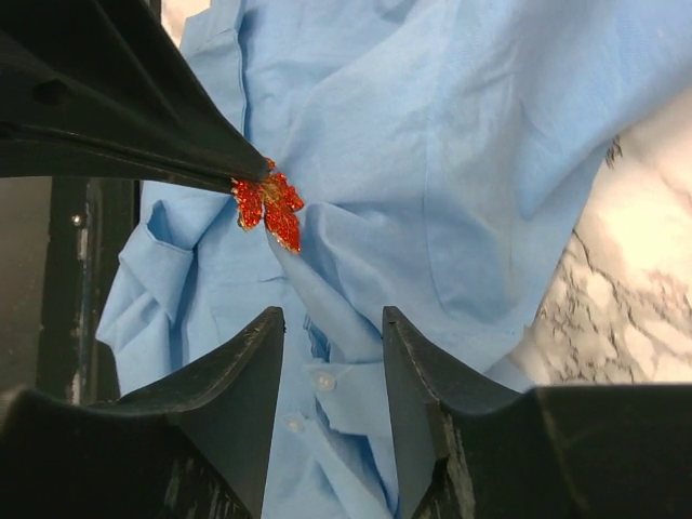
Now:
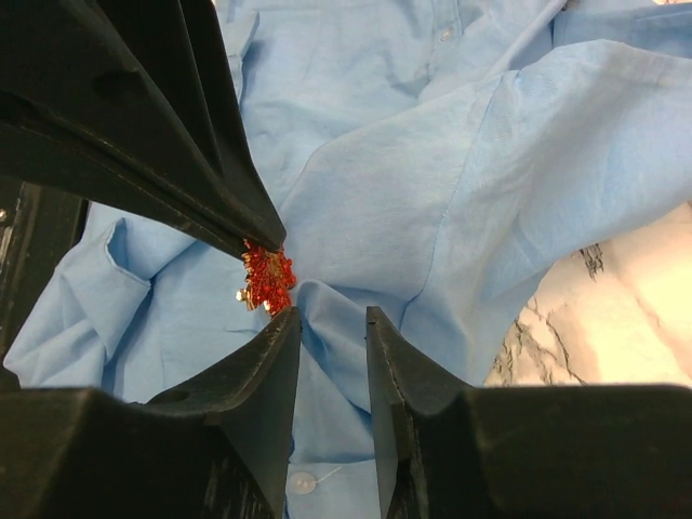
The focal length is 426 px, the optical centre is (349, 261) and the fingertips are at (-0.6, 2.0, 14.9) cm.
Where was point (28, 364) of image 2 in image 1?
[112, 335]
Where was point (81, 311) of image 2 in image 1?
[141, 285]
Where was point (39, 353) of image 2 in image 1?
[117, 324]
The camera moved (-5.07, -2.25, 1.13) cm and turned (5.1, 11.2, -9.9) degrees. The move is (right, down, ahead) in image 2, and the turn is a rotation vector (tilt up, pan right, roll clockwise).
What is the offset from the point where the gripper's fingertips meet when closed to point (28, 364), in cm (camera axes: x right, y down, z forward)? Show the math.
Same point in image 1: (112, 335)
Lens distortion: small
Corrected for the turn = (112, 335) rotated by (-5.1, -11.2, 9.9) degrees = (-32, 332)
Shift in x = -32 - 28 = -60 px
Pixels from centre = -32 - 349 = -381 px
Depth = (focal length * move right - pixels from centre * move ahead) / shift = (426 * (-5.07) - (-381) * 1.13) / (-60) = (-2159.82 - (-430.53)) / (-60) = -1729.29 / (-60) = 28.8 cm
Right of the camera ≈ -22.0 cm
Down from the camera ≈ 7.1 cm
Offset = (right, down, depth) - fingertips = (-22.0, 7.1, 28.8) - (-0.6, 2.0, 14.9) = (-21.4, 5.1, 13.9) cm
Would closing now pinch that exact spot? no
